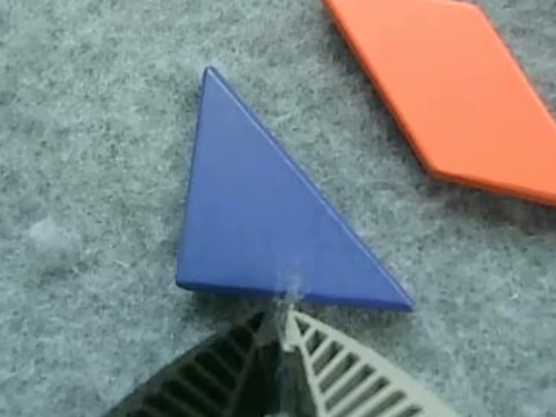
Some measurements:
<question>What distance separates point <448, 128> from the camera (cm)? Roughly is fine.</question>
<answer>13 centimeters.</answer>
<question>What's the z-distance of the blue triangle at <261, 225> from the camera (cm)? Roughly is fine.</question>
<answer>Looks like 13 centimeters.</answer>
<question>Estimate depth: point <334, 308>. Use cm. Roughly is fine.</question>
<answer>It's roughly 14 centimeters from the lens.</answer>
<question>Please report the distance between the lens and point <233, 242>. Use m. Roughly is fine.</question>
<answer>That's 0.13 meters.</answer>
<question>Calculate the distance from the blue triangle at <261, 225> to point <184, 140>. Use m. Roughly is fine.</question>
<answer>Best guess: 0.03 meters.</answer>
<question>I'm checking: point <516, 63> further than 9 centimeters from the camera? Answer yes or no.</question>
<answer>yes</answer>
